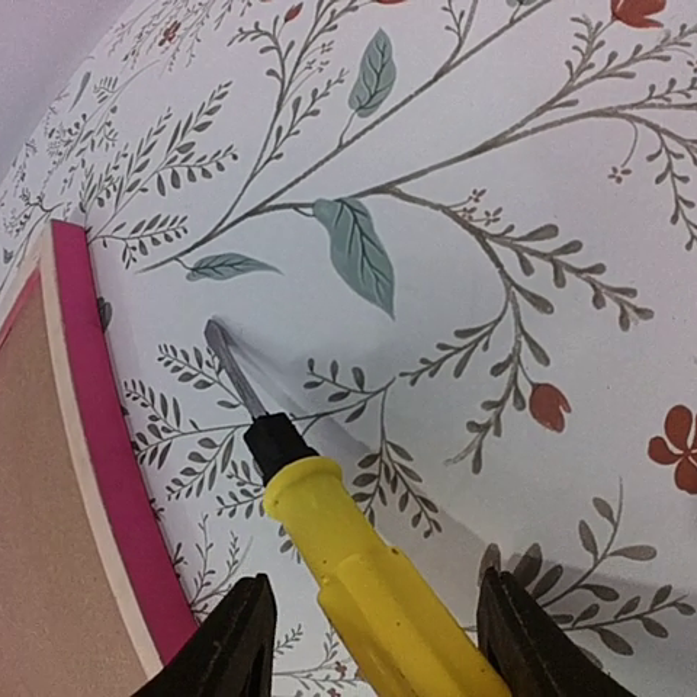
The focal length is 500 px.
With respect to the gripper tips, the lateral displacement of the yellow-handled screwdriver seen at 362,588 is 0.2 cm left.
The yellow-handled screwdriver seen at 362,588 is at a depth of 8.2 cm.
